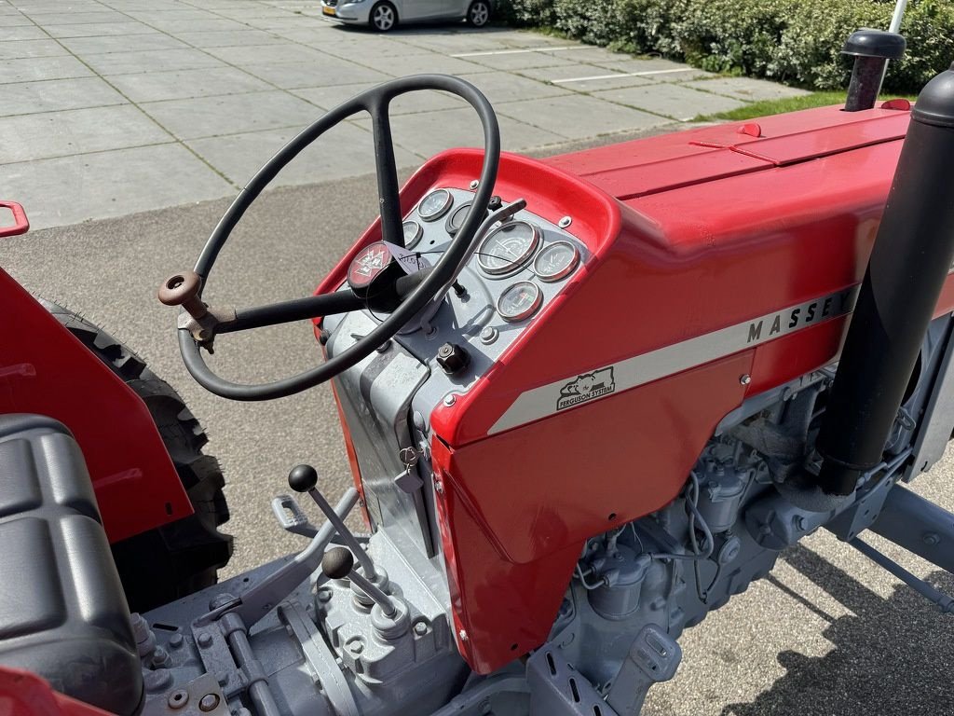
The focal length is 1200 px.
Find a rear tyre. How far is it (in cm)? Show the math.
Position in the image: (199, 475)
Edge pixels: (93, 323), (191, 593)
Span in pixels = √((191 - 93)² + (593 - 323)²) = 287 px
Real span ≈ 62.0 cm
Depth = focal length × real span / span in pixels = 1200 × 62.0 / 287 = 259.2 cm
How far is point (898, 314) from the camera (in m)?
2.16
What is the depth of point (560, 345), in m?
1.99
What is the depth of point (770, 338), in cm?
224.2
